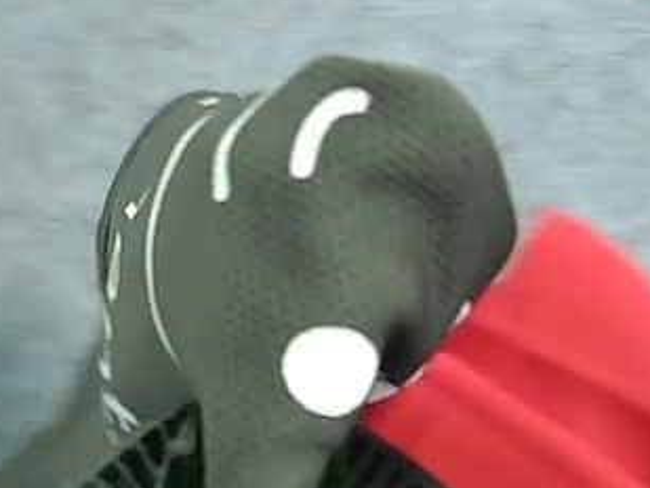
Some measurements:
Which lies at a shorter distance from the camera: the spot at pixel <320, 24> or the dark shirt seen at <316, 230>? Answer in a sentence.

I'd say the dark shirt seen at <316, 230>.

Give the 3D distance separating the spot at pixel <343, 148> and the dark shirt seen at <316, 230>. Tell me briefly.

About 9 mm apart.

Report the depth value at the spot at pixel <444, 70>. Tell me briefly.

Somewhere near 426 mm.

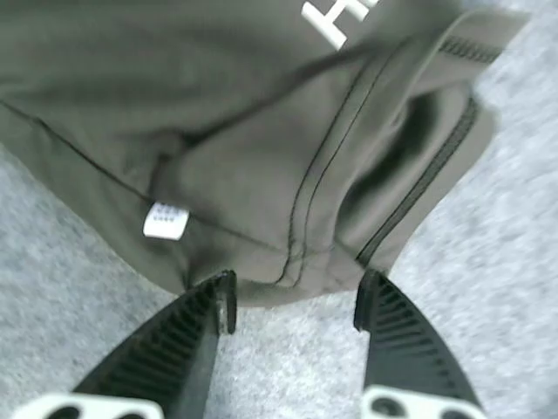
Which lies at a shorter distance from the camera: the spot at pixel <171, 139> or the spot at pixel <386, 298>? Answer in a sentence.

I'd say the spot at pixel <386, 298>.

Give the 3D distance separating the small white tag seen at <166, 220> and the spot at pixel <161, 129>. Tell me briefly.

About 36 mm apart.

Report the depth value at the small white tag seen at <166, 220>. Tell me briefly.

Somewhere near 156 mm.

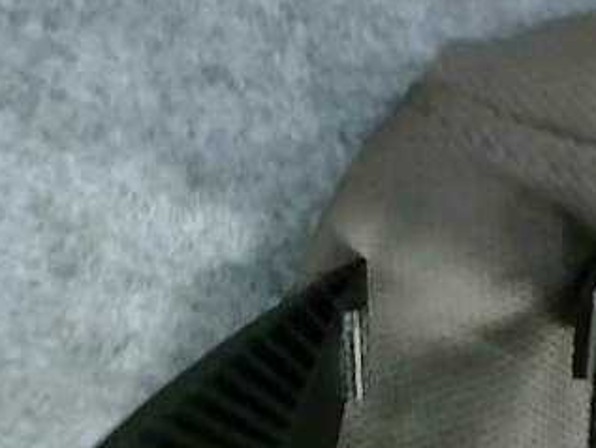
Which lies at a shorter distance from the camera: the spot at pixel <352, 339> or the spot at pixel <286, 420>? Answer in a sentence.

I'd say the spot at pixel <286, 420>.

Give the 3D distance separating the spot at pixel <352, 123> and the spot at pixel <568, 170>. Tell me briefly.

About 32 mm apart.

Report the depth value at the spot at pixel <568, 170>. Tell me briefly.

Somewhere near 113 mm.

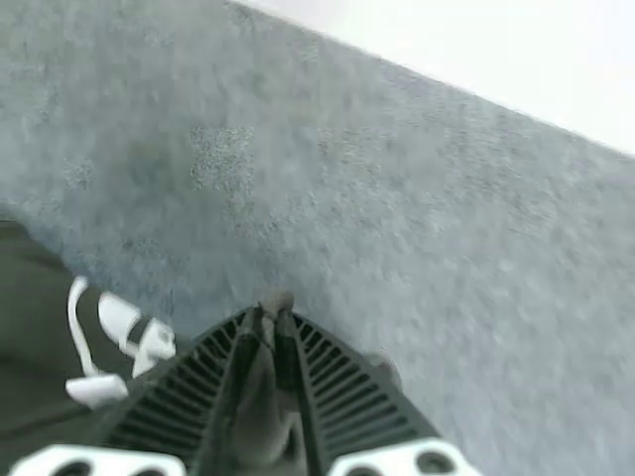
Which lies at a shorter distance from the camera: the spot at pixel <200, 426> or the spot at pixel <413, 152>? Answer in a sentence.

I'd say the spot at pixel <200, 426>.

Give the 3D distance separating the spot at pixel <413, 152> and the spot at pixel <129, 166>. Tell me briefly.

About 187 mm apart.

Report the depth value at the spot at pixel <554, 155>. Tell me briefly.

Somewhere near 314 mm.

